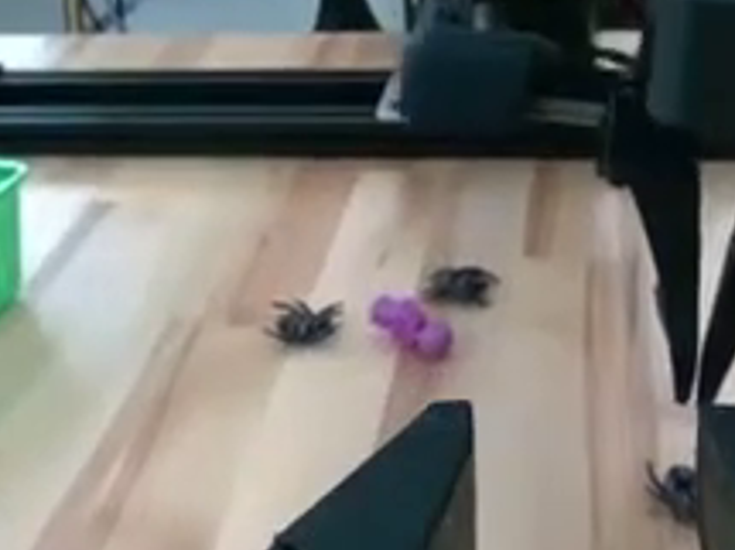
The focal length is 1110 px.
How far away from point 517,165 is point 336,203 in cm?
9.4

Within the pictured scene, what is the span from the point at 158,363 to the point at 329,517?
1.232 ft

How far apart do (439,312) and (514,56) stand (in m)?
0.18

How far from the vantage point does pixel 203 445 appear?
0.40m

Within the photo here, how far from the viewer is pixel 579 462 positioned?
0.37m

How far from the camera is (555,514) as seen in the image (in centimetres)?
35.4

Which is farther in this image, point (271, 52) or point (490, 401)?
point (271, 52)

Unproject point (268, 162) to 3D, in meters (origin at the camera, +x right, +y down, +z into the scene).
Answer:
(-0.050, -0.059, 0.587)

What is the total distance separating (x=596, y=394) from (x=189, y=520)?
0.15 m

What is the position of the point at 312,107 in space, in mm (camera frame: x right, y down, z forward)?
(-28, -93, 619)

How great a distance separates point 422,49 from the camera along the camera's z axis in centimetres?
30.2

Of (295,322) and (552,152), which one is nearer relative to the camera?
(295,322)

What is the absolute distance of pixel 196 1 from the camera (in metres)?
3.29

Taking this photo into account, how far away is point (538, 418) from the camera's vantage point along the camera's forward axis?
394mm

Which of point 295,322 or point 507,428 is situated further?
point 295,322

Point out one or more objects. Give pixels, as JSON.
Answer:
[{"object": "small dark trinket", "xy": [675, 486]}]

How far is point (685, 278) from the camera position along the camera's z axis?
0.31 metres

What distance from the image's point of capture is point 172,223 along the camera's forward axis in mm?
539
